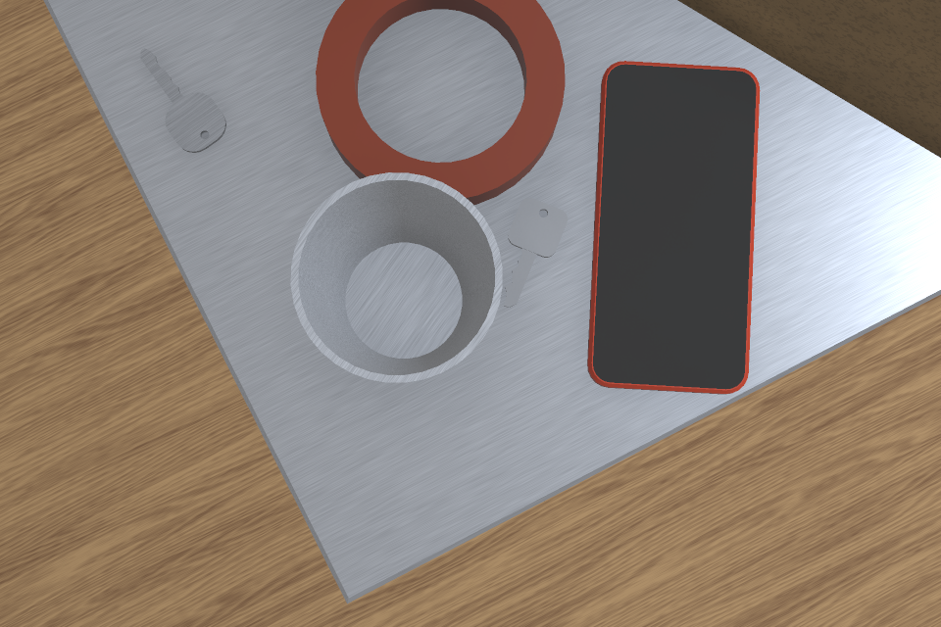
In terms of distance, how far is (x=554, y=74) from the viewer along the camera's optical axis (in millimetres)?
697

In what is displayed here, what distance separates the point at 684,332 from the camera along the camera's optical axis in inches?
27.64

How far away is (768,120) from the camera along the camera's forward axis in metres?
0.720

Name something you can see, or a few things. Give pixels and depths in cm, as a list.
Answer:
- cup [396,277]: 70.7 cm
- phone [673,227]: 70.7 cm

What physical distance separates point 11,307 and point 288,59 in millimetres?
802

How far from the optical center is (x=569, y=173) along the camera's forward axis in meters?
0.717

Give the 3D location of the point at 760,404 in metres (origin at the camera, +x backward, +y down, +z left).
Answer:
(-1.439, 0.083, -0.264)

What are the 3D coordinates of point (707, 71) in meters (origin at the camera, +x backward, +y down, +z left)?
(-0.714, -0.109, -0.107)

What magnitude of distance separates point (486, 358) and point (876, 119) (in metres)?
0.209

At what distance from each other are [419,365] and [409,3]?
0.555 ft

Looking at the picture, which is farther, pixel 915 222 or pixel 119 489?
pixel 119 489

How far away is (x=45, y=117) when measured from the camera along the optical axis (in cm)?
145.8

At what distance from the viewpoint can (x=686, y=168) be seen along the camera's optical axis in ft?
2.327

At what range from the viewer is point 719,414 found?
4.718 feet

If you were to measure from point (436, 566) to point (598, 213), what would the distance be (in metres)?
0.770

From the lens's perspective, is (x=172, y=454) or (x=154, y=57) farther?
(x=172, y=454)

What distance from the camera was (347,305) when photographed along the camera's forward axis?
0.706m
